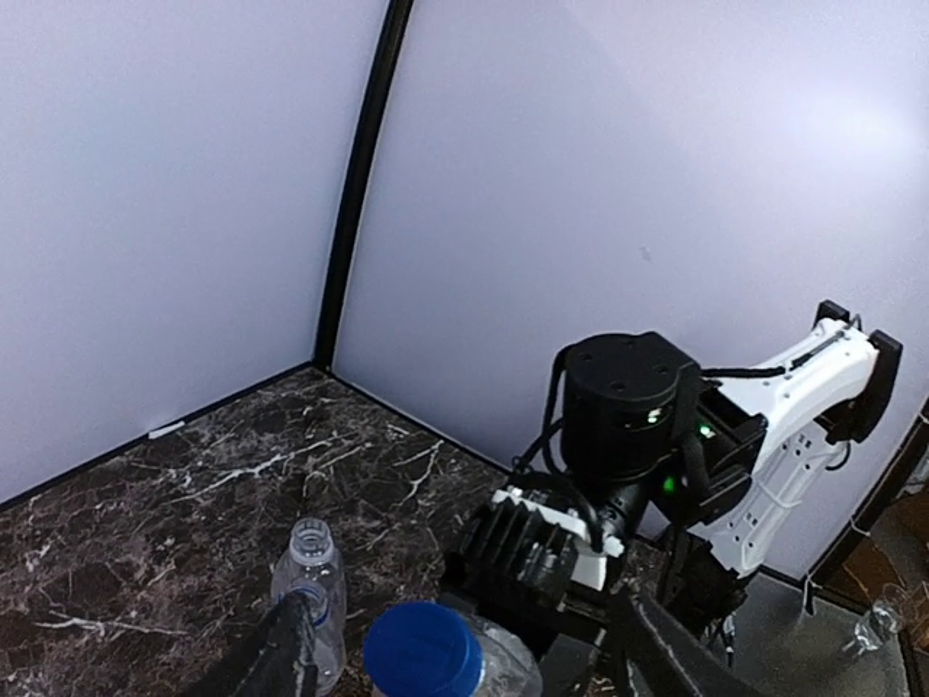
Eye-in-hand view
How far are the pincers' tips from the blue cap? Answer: 3.4 centimetres
